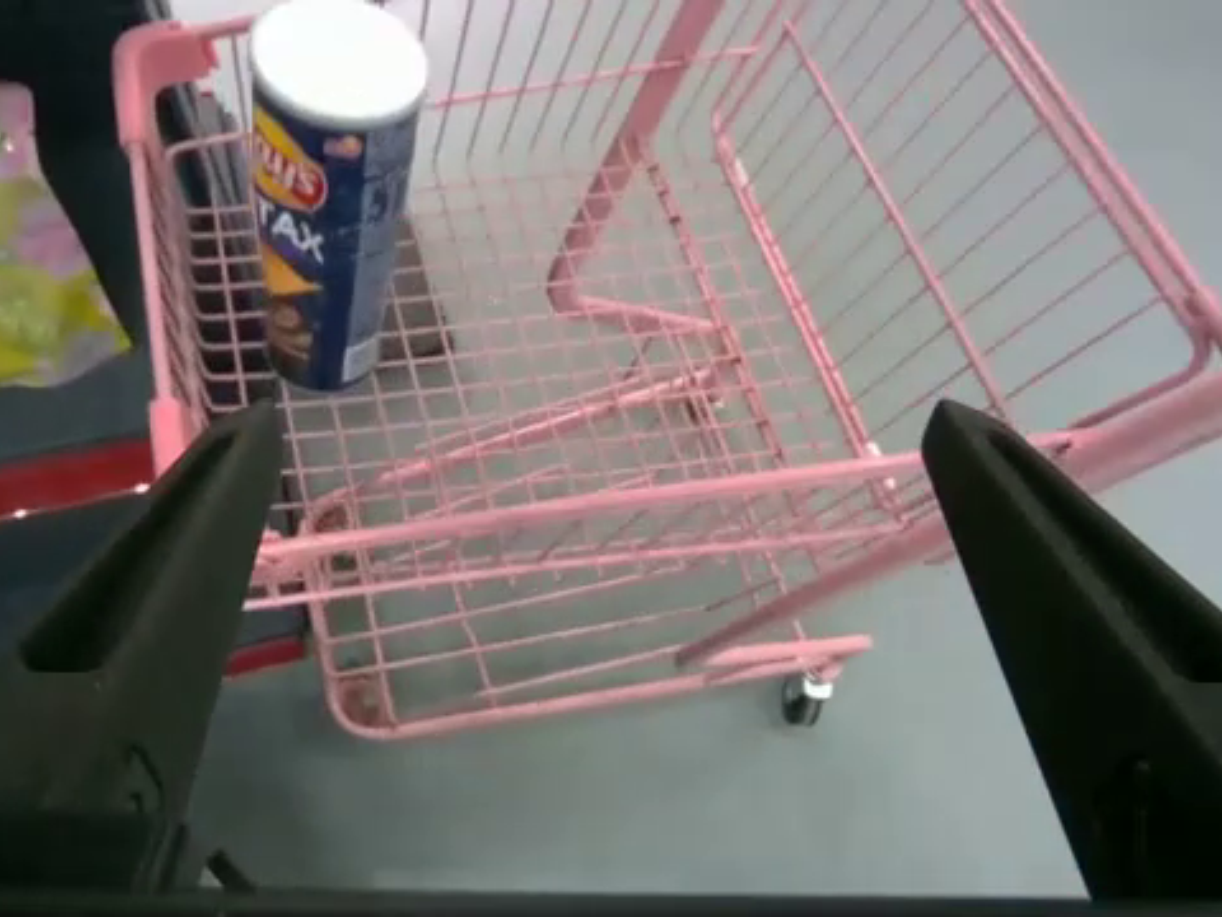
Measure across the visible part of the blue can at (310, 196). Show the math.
Actual span: about 6.7 cm
Endpoints: (255, 196), (406, 196)
Span in the image = 406 - 255 = 151 px
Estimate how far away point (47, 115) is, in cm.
65.0
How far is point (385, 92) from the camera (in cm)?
31.2
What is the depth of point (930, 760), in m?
1.034
